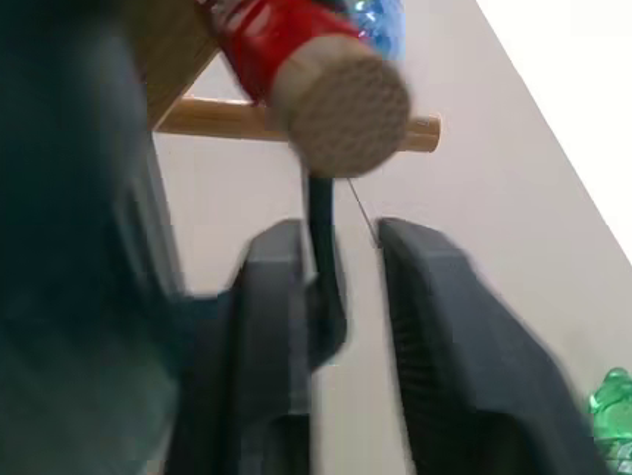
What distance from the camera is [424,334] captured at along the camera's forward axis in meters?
0.071

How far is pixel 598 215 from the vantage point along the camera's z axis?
527 millimetres

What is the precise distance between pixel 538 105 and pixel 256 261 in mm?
558

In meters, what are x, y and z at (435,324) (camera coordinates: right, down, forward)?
(0.014, 0.010, 0.070)

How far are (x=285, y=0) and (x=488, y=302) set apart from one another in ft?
0.143

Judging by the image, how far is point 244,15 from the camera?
0.066 m

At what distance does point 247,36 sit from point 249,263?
0.099 feet

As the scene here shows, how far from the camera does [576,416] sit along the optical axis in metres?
0.064

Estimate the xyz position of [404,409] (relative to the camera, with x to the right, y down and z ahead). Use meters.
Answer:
(0.011, 0.022, 0.077)

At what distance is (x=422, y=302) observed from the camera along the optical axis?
7.3cm

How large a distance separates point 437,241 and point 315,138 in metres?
0.031

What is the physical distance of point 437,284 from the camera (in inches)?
2.96

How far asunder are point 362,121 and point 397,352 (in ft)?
0.111

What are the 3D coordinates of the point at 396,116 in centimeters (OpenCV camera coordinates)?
(0.9, -1.4, 6.5)

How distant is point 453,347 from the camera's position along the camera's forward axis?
6.7cm

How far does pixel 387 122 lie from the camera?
0.213 feet

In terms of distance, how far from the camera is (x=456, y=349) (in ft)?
0.219
